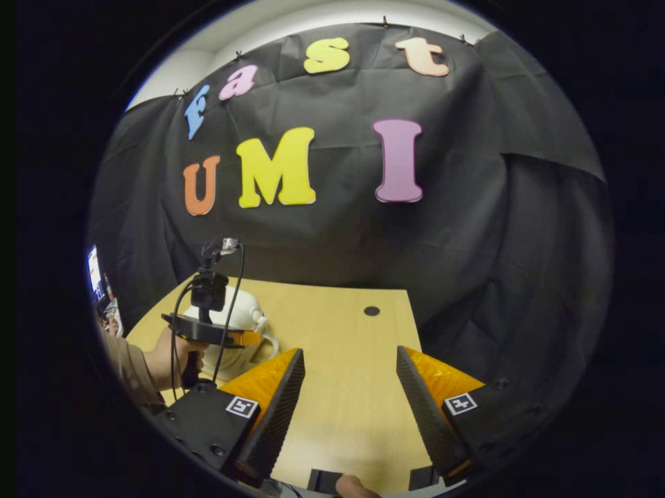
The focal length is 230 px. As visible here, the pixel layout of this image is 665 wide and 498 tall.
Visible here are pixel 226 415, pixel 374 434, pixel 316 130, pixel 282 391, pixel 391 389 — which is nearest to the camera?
pixel 226 415

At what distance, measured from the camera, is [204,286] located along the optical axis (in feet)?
1.079

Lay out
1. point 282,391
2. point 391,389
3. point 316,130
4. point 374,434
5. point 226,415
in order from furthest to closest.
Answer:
point 316,130, point 391,389, point 374,434, point 282,391, point 226,415

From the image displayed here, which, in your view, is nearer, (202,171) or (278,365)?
(278,365)

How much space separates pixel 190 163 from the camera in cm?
87.1

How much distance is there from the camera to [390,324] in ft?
2.252

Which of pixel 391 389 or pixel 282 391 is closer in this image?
pixel 282 391

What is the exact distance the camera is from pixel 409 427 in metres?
0.317

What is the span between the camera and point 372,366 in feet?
1.711

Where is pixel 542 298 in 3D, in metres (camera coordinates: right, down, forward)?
(0.706, 0.167, 0.505)

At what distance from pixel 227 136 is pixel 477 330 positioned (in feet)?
4.894

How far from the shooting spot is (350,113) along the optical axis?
650 millimetres

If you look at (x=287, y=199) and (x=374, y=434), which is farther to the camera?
(x=287, y=199)

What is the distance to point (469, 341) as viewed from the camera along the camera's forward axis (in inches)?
34.71

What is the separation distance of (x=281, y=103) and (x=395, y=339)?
3.331ft

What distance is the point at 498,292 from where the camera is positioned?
73.8 centimetres

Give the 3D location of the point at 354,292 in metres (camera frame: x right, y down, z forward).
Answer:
(0.087, 0.193, 0.890)

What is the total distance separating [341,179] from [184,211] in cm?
81.4

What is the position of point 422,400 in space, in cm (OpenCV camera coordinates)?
(4.4, 8.3, 8.1)

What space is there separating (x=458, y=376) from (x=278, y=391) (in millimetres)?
97

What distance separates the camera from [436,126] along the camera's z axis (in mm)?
607

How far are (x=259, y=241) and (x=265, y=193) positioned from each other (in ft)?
0.712

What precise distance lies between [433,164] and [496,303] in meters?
0.679
